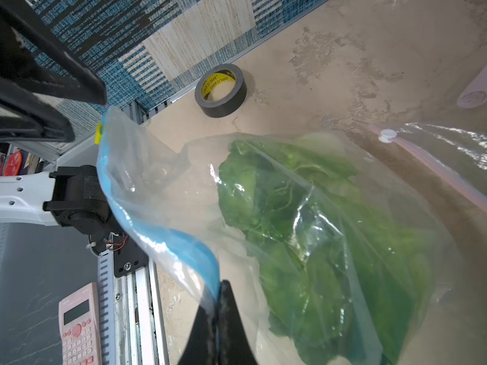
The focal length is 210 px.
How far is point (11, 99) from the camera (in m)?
0.114
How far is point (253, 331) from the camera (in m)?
0.202
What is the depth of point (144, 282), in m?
0.361
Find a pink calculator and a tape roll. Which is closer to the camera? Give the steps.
Pink calculator: at (78, 307), depth: about 37.0 cm
Tape roll: at (224, 72), depth: about 43.8 cm
Depths: 37.0 < 43.8
Answer: pink calculator
